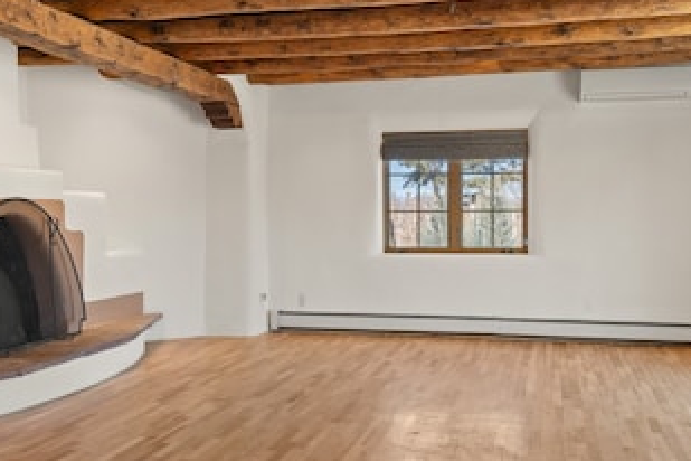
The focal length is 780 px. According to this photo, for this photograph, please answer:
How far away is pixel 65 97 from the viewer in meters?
6.53

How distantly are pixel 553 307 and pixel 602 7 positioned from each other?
3.31 metres

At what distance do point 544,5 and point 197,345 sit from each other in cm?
423

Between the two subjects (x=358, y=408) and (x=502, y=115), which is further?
(x=502, y=115)

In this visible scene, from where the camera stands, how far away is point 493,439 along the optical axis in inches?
162

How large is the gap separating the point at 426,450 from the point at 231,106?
412cm

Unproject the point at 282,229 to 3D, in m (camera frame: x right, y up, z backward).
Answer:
(-0.63, 0.02, -7.94)

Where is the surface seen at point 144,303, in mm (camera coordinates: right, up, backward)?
(-1807, -650, -7064)

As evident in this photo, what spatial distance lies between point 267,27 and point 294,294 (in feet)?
11.1

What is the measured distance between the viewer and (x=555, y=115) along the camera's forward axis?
717cm

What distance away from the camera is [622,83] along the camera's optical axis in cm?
681

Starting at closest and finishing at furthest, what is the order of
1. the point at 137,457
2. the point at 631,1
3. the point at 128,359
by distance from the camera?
the point at 137,457
the point at 631,1
the point at 128,359

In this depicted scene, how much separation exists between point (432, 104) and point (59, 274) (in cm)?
373

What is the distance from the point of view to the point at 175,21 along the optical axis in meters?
5.39

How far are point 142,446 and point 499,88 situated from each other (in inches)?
187

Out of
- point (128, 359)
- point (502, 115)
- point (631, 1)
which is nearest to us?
point (631, 1)

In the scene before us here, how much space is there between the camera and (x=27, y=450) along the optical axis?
158 inches

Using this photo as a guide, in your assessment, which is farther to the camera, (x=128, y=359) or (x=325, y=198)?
(x=325, y=198)

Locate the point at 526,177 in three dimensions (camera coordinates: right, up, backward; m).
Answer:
(1.75, 0.51, -7.43)

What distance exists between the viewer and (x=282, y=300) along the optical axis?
7.98 metres

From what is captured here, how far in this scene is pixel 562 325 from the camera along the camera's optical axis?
7.22 meters

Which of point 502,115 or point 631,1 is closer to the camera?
point 631,1

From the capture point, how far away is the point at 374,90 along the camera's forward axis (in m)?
7.61
